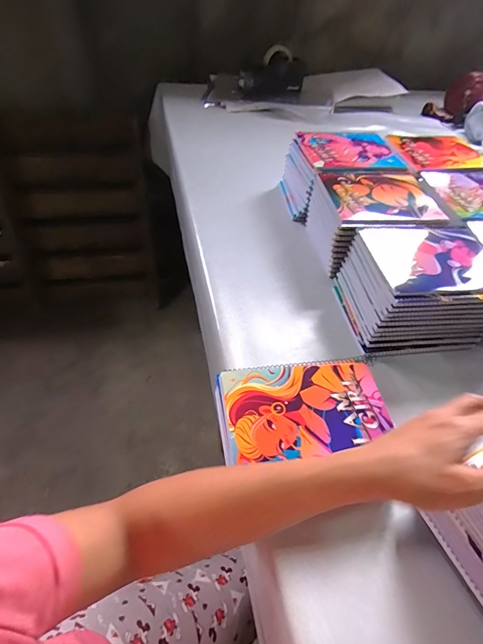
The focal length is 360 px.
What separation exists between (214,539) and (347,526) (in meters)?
0.193

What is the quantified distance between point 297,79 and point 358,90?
0.188m

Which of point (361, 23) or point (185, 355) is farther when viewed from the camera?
point (185, 355)

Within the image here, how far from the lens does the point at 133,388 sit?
4.405 feet

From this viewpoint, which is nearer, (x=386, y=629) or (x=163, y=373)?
(x=386, y=629)

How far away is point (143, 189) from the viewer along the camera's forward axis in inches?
51.57

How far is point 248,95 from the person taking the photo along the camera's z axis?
1.115m

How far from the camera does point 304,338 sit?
0.556 metres

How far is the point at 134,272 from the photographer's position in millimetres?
1448

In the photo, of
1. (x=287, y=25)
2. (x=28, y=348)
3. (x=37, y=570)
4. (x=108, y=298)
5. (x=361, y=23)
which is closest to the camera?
(x=37, y=570)

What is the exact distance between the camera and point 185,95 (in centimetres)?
104.9

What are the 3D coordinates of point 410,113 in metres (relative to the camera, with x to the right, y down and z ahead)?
(0.531, -0.656, 1.147)

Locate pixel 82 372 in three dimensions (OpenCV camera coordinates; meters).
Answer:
(-0.575, 0.182, 1.319)

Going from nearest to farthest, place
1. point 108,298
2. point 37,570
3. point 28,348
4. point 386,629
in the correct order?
point 37,570 → point 386,629 → point 28,348 → point 108,298

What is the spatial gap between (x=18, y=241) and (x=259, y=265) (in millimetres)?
1090

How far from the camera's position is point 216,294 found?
602 millimetres

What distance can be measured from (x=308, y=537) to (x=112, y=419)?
3.464 ft

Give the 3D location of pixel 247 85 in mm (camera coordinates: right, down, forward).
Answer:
(18, -712, 1096)

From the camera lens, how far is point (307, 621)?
342 mm

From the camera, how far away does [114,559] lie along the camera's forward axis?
10.53 inches

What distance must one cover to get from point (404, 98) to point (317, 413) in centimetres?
117.1

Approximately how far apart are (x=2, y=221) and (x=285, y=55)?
1.080 m

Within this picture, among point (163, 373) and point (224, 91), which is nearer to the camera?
point (224, 91)
